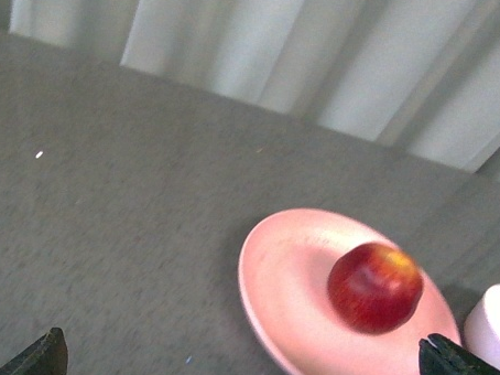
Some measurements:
1. Should someone push the apple leftward, as the camera sees it, to bring it within the gripper's reach?
Yes
2. Measured horizontally, which side edge of the photo is a longer distance from the apple: right or left?
Left
